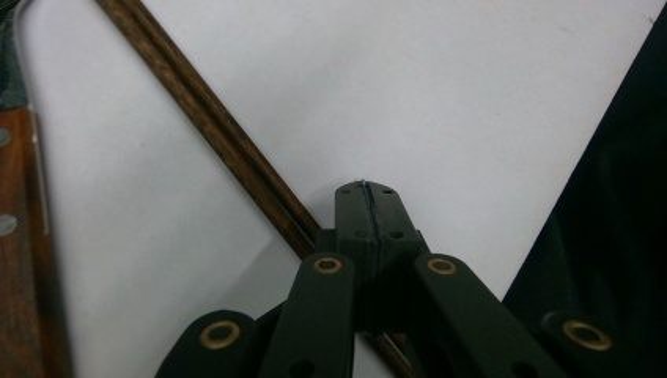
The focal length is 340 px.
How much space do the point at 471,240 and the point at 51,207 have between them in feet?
0.447

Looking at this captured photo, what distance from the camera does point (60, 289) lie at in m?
0.099

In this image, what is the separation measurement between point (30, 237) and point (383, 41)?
0.435ft

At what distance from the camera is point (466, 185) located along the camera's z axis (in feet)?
0.402

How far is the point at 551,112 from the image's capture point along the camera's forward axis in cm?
13.4

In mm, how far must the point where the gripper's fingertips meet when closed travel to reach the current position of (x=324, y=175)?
18

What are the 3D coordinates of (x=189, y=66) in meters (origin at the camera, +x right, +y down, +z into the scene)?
(-0.051, -0.044, 0.121)

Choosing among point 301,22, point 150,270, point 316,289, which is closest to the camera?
point 316,289

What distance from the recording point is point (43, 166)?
4.26 inches

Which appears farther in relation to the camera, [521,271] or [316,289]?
[521,271]

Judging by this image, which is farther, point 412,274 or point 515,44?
point 515,44

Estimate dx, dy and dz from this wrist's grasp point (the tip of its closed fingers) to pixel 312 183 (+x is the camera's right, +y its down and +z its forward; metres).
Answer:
(-0.017, -0.009, 0.003)

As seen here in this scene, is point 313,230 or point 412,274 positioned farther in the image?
point 313,230

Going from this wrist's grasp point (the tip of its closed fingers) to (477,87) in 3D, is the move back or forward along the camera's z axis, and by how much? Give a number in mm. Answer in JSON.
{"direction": "forward", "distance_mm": 20}

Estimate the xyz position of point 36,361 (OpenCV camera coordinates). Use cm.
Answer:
(-7.5, 4.4, 8.6)

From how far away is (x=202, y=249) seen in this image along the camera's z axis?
107mm

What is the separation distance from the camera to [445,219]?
118mm

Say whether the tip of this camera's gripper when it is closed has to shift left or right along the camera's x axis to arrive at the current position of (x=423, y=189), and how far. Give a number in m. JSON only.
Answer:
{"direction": "right", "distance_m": 0.022}

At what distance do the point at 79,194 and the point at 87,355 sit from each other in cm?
4.8

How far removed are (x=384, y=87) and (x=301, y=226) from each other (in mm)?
61

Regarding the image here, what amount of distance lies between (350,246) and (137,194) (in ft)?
0.247

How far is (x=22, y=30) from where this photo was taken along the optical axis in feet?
0.390

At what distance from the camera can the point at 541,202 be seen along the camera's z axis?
4.88 inches

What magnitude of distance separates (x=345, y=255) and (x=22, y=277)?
0.088 m

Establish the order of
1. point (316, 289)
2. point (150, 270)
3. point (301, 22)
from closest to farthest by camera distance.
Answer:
point (316, 289) → point (150, 270) → point (301, 22)

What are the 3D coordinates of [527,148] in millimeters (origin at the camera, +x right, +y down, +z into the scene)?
(74, -15, 129)

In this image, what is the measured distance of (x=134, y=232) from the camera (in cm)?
10.6
